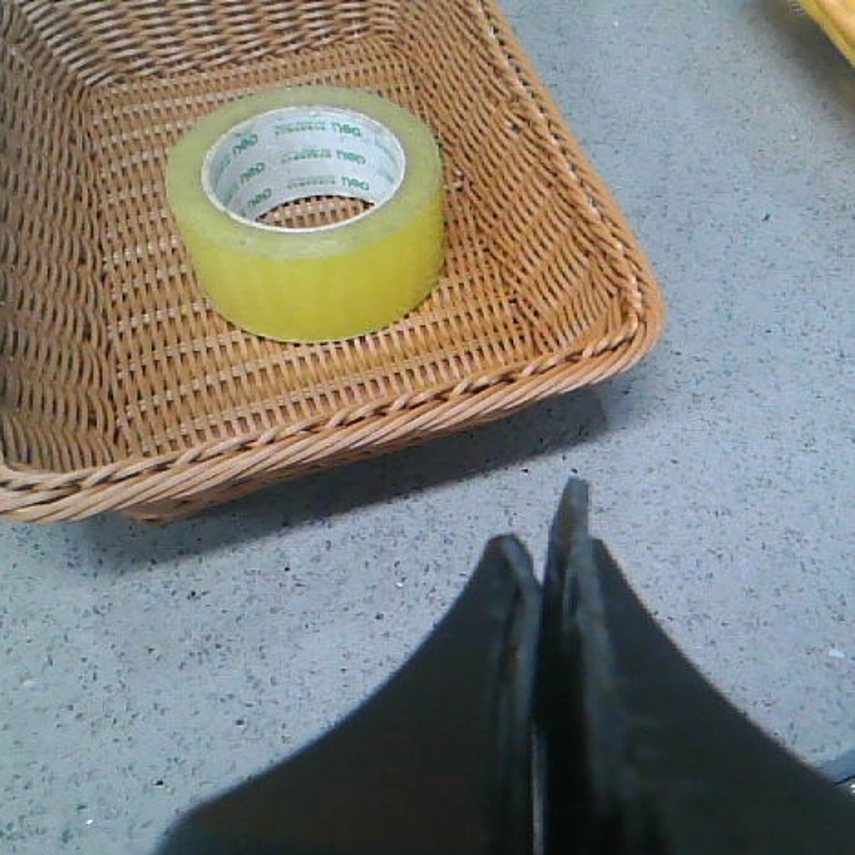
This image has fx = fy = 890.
- How wide is the tape located at (280,147), for grasping purposes? A rough figure will do.
- I'd estimate 10 cm.
- Tell me how far into the scene the brown basket located at (117,397) sits, measured from the camera. A rough figure will do.
- That's 36 cm.
- How far would I have to move to get from the brown basket located at (117,397) to the tape located at (280,147) in a straight line? A rough figure will do.
- About 13 cm apart.
